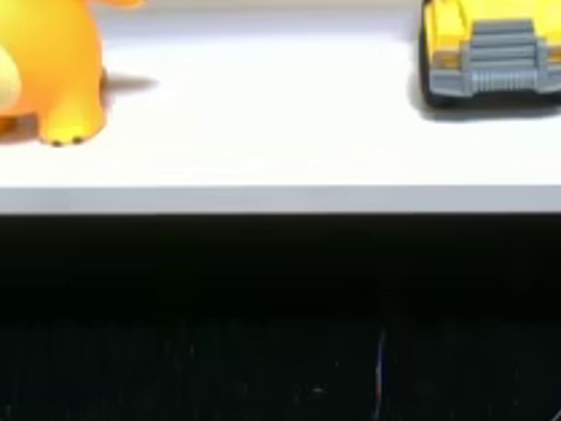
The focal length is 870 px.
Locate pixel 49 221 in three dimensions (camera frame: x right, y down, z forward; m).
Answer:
(-0.126, 0.008, 0.536)

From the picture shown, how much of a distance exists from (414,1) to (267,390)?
0.220m

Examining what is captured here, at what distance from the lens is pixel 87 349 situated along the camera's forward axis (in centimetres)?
41.6

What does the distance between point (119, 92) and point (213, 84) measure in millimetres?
39

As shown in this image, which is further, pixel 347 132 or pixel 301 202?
pixel 347 132

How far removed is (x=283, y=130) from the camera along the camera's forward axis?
344 millimetres

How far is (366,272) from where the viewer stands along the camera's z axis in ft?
1.437

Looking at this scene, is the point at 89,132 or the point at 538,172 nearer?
the point at 538,172

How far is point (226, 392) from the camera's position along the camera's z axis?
0.372 meters

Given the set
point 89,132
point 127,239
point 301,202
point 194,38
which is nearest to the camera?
point 301,202

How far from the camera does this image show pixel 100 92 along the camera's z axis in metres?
0.403

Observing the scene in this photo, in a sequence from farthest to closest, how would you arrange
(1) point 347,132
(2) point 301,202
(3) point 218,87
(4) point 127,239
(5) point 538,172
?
(4) point 127,239, (3) point 218,87, (1) point 347,132, (2) point 301,202, (5) point 538,172

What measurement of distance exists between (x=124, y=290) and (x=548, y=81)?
240 millimetres

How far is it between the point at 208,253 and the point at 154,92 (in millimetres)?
111

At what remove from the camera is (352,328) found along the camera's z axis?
0.397m

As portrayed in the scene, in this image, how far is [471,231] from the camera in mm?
457

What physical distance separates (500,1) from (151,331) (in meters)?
0.218

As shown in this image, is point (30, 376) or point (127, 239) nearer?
point (30, 376)

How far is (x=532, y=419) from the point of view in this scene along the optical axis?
0.321 meters

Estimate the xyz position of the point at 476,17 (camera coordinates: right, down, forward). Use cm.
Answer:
(7.1, -7.0, 31.6)

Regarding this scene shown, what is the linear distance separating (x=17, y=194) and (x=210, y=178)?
0.069 m

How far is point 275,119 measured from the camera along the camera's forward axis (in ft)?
1.157

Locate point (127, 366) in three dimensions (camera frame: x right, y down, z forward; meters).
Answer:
(-0.064, 0.069, 0.400)
